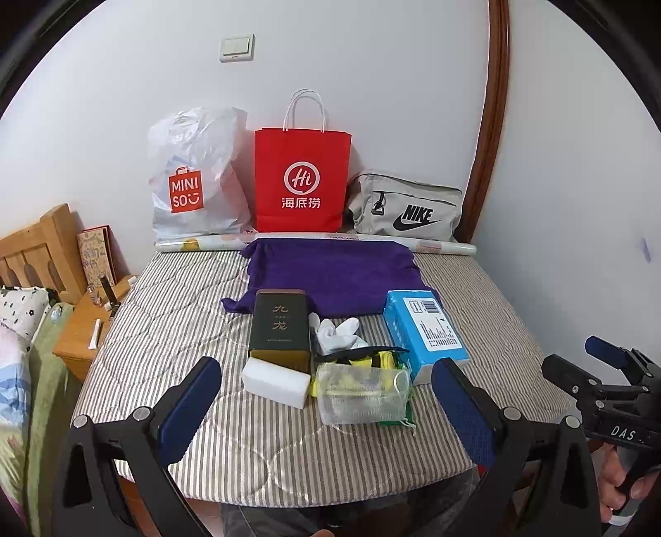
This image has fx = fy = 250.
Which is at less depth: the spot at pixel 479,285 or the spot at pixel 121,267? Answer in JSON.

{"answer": "spot at pixel 479,285"}

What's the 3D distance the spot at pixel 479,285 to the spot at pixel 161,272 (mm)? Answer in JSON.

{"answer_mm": 778}

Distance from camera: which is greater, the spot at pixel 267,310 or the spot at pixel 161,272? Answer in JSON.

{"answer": "spot at pixel 161,272"}

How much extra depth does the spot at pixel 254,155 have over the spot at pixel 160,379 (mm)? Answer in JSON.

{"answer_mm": 261}

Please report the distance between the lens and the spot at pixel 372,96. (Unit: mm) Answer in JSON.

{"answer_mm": 552}

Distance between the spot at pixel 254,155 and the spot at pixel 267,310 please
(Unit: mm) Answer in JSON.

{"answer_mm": 427}

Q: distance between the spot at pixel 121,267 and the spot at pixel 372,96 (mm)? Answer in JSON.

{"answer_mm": 1009}

